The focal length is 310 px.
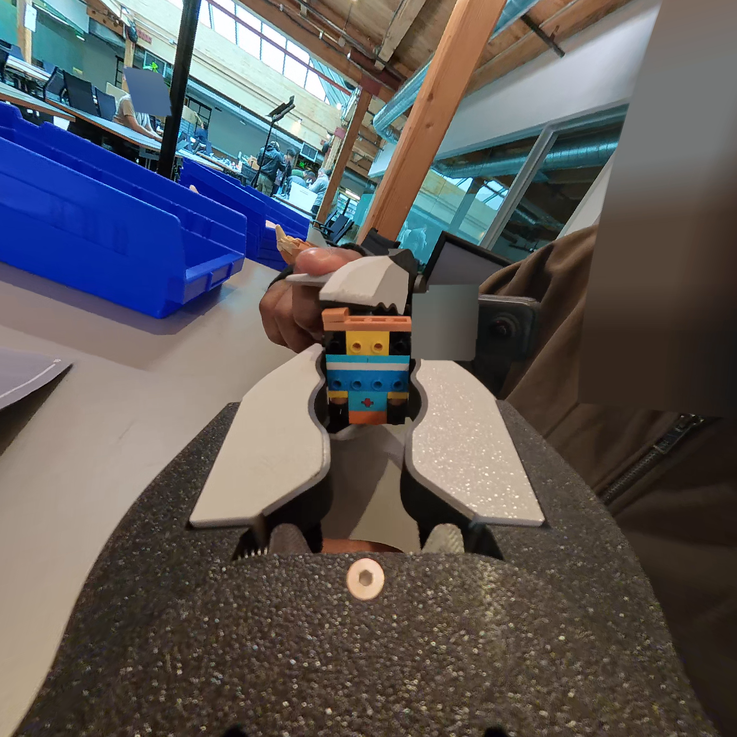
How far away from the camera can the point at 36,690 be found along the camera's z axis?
0.10m

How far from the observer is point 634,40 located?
2.07m

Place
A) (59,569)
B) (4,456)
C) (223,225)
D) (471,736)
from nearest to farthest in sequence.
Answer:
(471,736)
(59,569)
(4,456)
(223,225)

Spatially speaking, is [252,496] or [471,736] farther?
[252,496]

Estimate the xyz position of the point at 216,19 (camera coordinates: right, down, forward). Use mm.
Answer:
(-2388, -5485, 4863)

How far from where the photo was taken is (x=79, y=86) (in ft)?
10.49

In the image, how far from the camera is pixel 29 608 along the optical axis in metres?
0.11

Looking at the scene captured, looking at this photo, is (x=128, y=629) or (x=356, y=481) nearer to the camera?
(x=128, y=629)

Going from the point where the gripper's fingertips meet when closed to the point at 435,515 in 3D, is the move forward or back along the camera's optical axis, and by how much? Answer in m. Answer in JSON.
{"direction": "back", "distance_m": 0.075}

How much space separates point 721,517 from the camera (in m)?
0.19

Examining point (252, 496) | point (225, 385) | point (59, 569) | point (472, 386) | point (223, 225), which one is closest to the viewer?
point (252, 496)

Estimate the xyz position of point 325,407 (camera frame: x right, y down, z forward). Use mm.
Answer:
(-15, 13, 106)

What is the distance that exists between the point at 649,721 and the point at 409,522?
20.2cm

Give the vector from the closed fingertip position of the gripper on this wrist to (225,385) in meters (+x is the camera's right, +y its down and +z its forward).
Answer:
(-0.123, 0.024, 0.124)

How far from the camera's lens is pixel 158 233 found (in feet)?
0.86

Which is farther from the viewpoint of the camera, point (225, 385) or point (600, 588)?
point (225, 385)

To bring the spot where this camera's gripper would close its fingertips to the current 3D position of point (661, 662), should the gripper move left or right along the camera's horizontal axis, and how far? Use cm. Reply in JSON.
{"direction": "right", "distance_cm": 4.3}

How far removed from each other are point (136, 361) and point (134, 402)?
0.05m

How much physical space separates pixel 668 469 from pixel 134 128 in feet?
18.30

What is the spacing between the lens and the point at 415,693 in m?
0.04

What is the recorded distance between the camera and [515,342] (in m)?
0.22

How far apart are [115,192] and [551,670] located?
0.35 metres

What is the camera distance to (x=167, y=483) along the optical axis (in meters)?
0.07

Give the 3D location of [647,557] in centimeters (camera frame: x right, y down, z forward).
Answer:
(18.6, 12.6, 20.6)

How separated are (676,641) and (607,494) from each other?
0.278ft

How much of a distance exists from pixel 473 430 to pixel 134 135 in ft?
14.74

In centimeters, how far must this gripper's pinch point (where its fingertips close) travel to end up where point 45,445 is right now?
17.5
